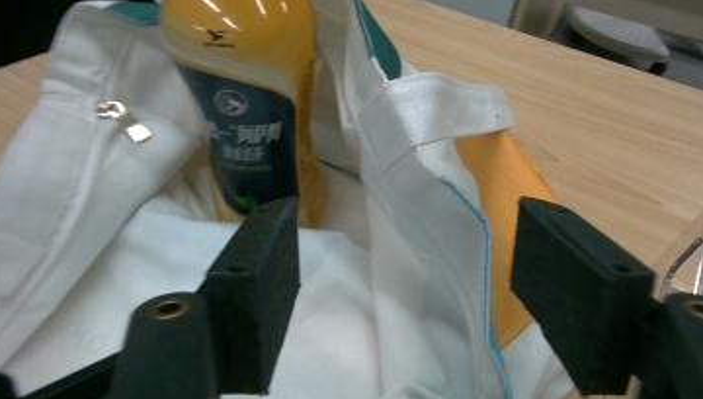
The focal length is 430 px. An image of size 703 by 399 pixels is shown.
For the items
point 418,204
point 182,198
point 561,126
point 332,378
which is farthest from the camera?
point 561,126

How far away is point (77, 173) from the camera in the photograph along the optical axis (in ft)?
0.637

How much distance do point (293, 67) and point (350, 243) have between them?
7.9 cm

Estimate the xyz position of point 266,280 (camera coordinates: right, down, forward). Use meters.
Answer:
(-0.015, 0.014, 0.076)

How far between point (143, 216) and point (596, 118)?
337 millimetres

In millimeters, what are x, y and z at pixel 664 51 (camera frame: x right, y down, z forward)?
(1168, -550, 1519)

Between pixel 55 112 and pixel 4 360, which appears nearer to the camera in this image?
pixel 4 360

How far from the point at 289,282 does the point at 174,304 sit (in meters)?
0.030

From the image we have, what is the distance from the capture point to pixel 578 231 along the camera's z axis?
3.10 inches

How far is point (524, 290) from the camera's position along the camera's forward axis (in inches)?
3.58

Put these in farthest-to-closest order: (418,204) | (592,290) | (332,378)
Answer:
1. (332,378)
2. (418,204)
3. (592,290)

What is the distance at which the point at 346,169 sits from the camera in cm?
28.0

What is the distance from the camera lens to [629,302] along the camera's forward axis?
6.5 cm

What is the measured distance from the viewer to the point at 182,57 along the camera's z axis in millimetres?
160

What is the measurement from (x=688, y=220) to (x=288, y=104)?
0.862 feet

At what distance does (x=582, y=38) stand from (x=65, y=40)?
6.393 feet

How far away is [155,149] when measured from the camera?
0.233 metres

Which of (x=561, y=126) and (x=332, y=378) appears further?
(x=561, y=126)

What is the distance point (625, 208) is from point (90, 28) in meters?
0.338

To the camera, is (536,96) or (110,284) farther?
(536,96)

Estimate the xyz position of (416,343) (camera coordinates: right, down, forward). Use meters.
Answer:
(0.026, 0.058, 0.169)

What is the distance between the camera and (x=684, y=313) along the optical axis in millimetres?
60

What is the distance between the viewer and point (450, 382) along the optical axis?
15.8 cm
